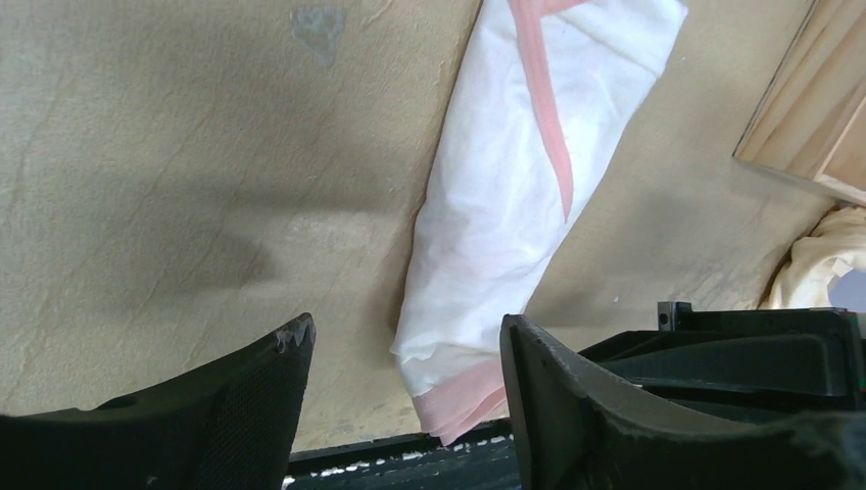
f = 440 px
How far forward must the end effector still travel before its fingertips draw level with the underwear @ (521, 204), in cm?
~5.7cm
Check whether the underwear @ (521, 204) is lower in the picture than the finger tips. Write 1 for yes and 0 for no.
0
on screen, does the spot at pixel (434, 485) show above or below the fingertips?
below
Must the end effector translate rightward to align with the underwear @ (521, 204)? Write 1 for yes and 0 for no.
1
